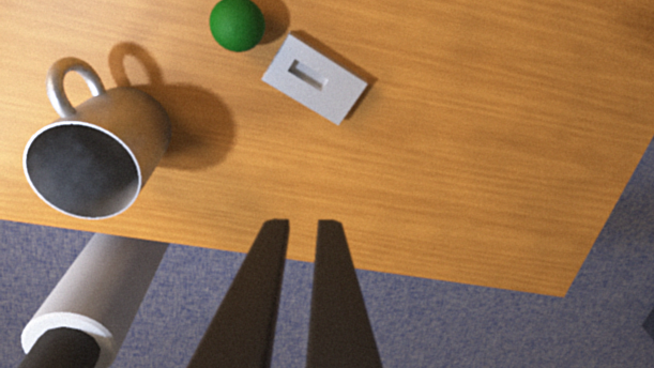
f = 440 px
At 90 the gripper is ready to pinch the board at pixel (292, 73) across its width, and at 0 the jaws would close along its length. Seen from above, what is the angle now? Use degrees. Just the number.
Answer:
33
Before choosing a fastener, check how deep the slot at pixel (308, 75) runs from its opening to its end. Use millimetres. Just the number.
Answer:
9
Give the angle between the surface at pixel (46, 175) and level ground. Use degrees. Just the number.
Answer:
90
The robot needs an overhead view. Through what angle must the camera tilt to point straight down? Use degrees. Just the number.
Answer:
30
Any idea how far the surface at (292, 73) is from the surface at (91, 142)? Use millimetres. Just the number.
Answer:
180
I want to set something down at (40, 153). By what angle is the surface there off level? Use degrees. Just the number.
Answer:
90
